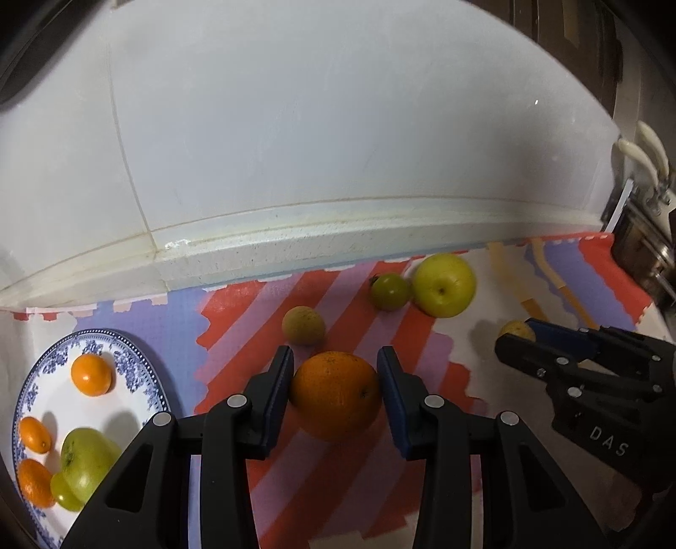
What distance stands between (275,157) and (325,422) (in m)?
0.156

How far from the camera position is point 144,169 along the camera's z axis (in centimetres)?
12.8

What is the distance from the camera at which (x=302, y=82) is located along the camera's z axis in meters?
0.120

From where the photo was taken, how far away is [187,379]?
14.5cm

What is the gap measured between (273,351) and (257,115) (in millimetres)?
152

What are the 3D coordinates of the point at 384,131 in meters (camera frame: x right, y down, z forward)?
(0.035, -0.109, 0.156)

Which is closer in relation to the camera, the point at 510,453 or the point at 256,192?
the point at 510,453

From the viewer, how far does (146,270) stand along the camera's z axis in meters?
0.167

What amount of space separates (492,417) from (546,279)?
0.643 ft

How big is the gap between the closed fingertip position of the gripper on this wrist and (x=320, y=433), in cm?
4.5

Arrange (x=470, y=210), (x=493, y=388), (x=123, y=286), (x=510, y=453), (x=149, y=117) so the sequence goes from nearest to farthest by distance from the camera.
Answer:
(x=510, y=453), (x=149, y=117), (x=493, y=388), (x=123, y=286), (x=470, y=210)

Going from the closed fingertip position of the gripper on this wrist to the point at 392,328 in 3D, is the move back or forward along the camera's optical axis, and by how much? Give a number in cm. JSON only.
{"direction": "forward", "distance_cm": 5.1}

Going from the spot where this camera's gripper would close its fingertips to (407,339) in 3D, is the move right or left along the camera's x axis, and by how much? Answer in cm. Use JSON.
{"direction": "right", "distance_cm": 5.1}

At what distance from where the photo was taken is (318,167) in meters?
0.167

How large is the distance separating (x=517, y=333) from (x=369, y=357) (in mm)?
98

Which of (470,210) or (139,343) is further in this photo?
(470,210)

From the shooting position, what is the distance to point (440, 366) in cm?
16.0

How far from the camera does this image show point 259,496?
10.0 cm

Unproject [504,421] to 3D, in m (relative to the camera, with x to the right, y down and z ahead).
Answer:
(0.054, 0.042, 0.061)

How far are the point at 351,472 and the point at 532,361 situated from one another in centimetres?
11.2

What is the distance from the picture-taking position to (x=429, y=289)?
169mm

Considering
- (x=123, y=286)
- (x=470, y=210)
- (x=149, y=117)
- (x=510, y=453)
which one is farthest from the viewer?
(x=470, y=210)

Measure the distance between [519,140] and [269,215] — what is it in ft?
0.798

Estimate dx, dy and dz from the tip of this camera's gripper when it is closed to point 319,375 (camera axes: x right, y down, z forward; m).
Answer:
(-0.006, 0.000, -0.032)

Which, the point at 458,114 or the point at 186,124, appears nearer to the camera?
the point at 186,124

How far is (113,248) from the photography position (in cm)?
15.6

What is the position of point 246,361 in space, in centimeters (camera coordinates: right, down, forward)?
(-5.8, 4.9, 15.8)
